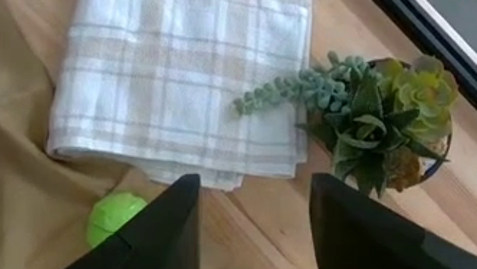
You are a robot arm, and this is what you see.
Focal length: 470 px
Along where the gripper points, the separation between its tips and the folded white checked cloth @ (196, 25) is 29.5 cm.
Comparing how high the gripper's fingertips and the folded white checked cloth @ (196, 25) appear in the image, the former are lower.
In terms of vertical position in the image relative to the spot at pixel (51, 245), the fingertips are further up.
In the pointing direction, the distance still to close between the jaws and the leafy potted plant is 21.2 cm.
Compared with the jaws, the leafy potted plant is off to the right.
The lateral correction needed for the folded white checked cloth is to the left.
